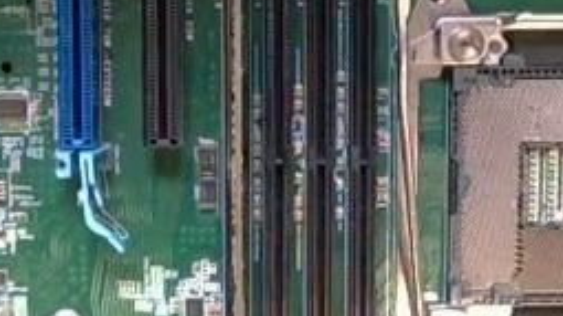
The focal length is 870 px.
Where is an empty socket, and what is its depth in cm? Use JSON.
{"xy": [555, 173], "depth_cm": 21.3}
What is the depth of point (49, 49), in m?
0.219
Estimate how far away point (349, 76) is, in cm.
21.3
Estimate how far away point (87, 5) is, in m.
0.212
